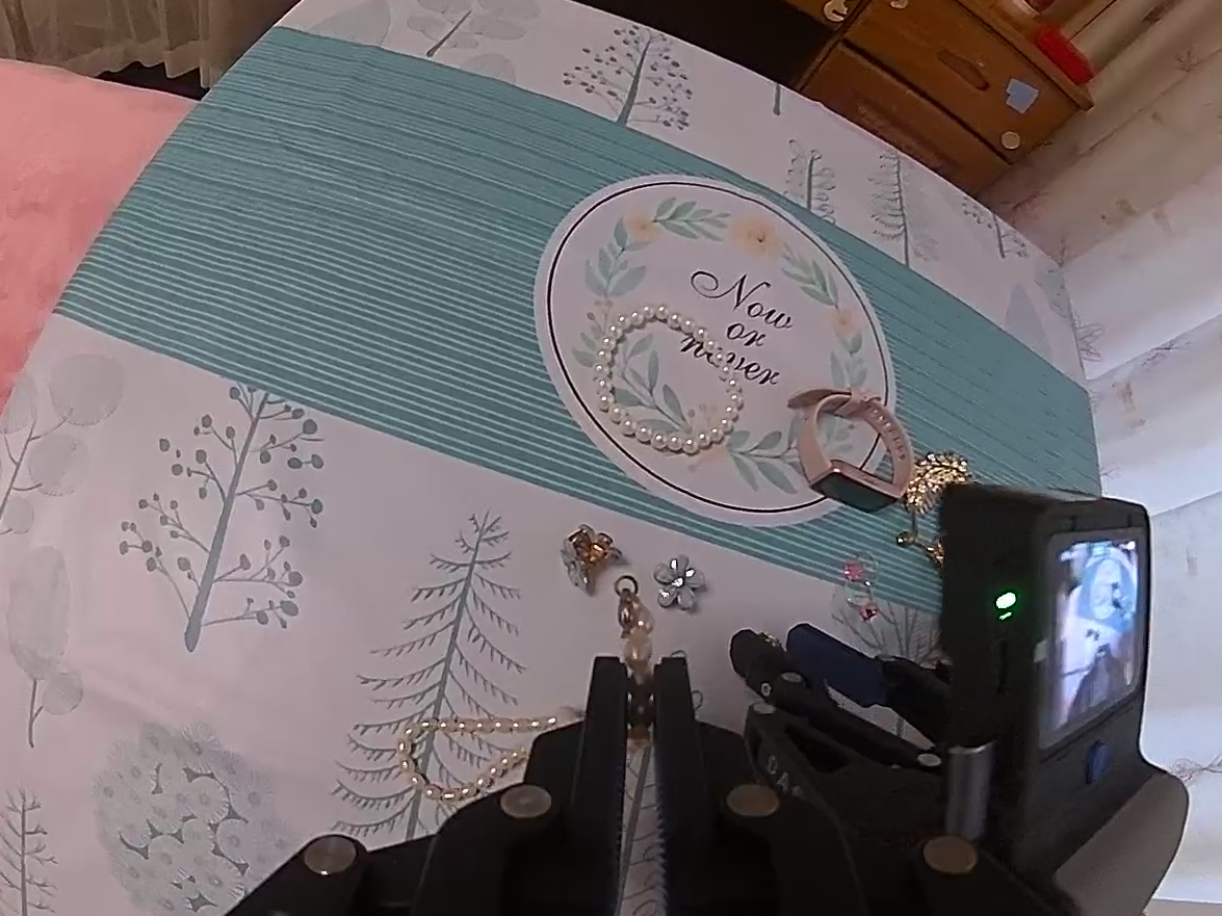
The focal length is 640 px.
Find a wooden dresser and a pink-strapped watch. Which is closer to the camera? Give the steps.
Wooden dresser: at (905, 43), depth ≈ 66.7 cm
Pink-strapped watch: at (835, 479), depth ≈ 29.2 cm
Comparison: 29.2 < 66.7
Answer: pink-strapped watch
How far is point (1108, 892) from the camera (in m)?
0.089
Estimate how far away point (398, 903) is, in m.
0.065
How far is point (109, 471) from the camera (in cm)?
19.3
